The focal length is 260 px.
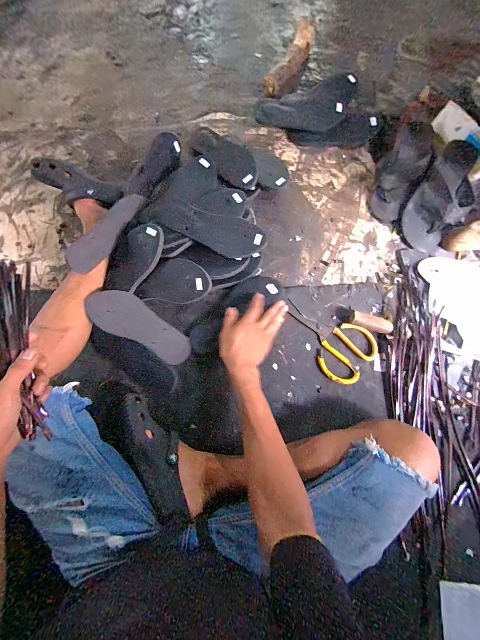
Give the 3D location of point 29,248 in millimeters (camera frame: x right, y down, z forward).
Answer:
(-552, -188, 675)

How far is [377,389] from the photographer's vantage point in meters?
0.555

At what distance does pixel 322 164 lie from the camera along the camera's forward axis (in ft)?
2.305

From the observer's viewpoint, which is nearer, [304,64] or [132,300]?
[132,300]

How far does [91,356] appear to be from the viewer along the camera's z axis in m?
0.529

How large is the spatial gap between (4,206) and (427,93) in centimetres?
120.1

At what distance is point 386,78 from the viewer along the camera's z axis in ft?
2.537

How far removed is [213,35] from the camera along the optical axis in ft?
2.741

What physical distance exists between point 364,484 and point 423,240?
1.832ft

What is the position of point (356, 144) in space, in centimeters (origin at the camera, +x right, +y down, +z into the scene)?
(32.4, -48.9, 71.6)

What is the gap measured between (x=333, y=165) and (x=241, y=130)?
0.276m

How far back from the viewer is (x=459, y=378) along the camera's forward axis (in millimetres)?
557

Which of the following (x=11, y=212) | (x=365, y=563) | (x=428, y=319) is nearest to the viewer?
(x=365, y=563)

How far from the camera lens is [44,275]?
2.140 ft

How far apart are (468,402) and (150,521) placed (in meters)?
0.661

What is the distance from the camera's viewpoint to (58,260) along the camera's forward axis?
0.670 meters

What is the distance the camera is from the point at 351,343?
0.577 meters

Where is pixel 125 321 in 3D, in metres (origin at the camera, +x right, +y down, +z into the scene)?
(-0.254, 0.004, 0.569)

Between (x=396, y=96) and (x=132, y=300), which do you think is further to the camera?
(x=396, y=96)

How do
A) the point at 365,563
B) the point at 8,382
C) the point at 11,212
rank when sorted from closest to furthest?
1. the point at 8,382
2. the point at 365,563
3. the point at 11,212

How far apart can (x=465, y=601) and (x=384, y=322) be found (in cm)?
50.2

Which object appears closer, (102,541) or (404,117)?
(102,541)

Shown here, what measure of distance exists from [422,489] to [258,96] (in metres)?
1.009
